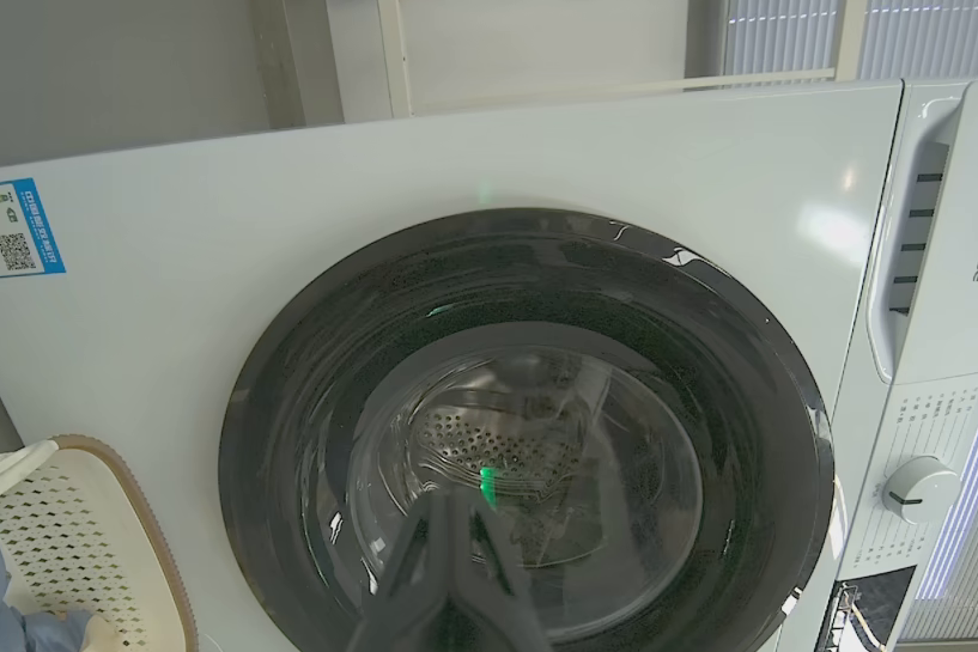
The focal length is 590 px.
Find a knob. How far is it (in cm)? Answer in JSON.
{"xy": [919, 491], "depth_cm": 43.2}
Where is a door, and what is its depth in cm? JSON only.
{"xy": [299, 463], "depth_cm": 43.6}
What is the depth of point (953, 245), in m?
0.352
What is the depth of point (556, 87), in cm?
100.1
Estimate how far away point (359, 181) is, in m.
0.362
